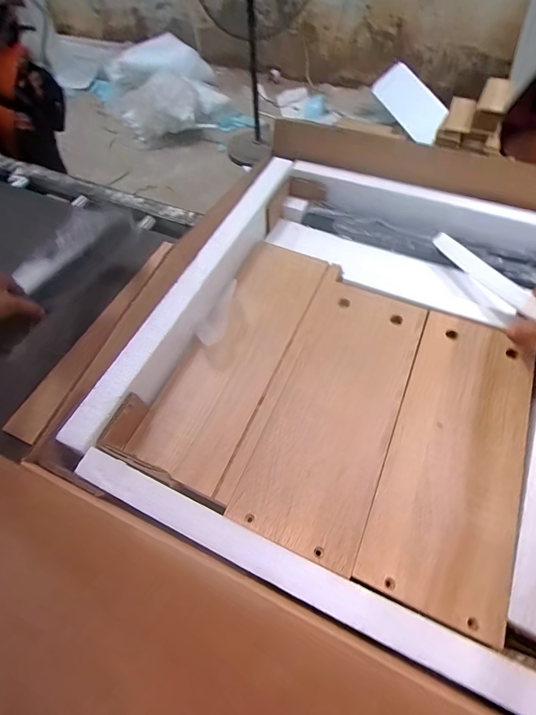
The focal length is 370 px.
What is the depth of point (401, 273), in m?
0.472
